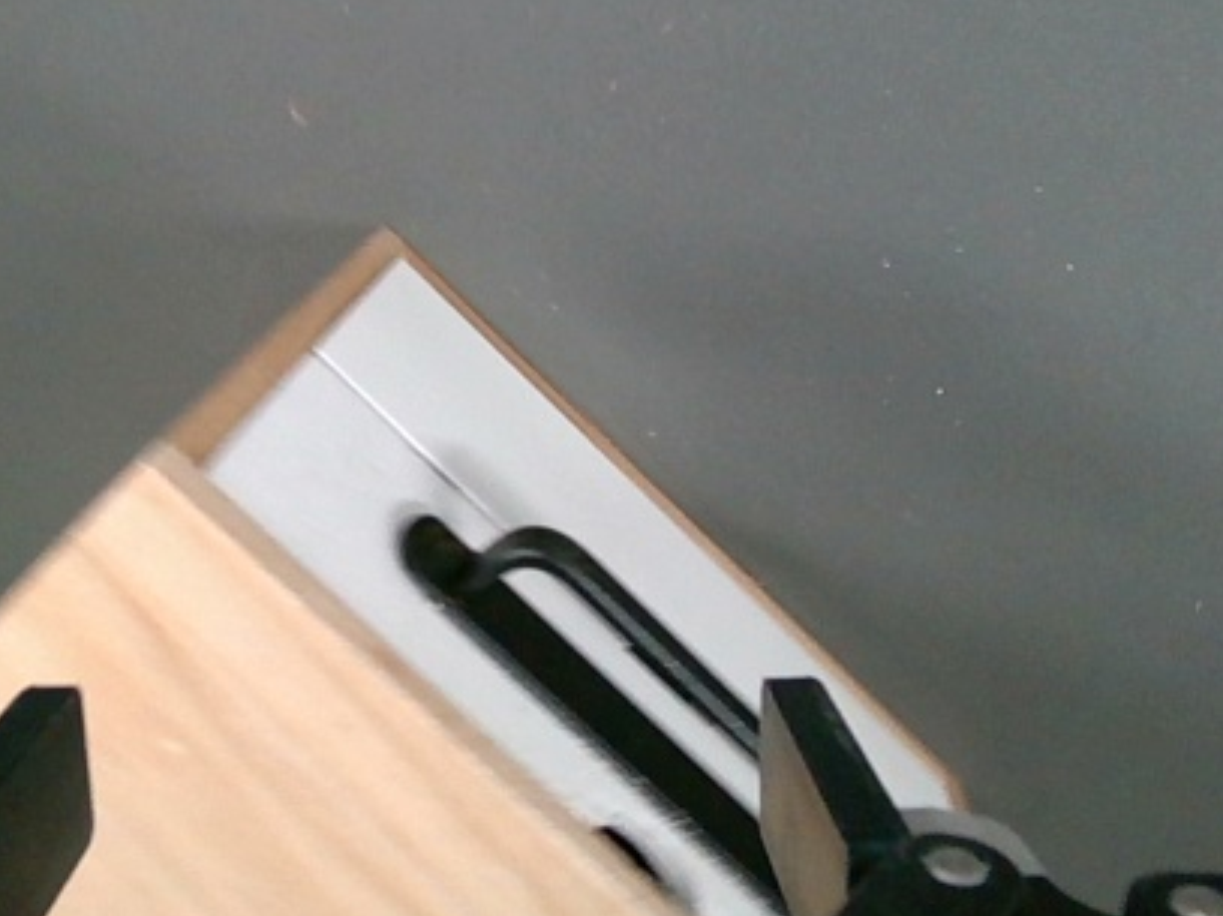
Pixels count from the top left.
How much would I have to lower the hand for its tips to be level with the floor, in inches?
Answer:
11.7 in
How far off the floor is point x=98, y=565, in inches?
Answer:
8.1 in
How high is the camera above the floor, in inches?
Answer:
16.8 in
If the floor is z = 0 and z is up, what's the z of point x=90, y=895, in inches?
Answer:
8.3 in
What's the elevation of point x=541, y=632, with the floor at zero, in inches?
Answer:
6.3 in
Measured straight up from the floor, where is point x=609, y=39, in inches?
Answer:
0.0 in
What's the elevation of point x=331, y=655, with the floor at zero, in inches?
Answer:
8.2 in
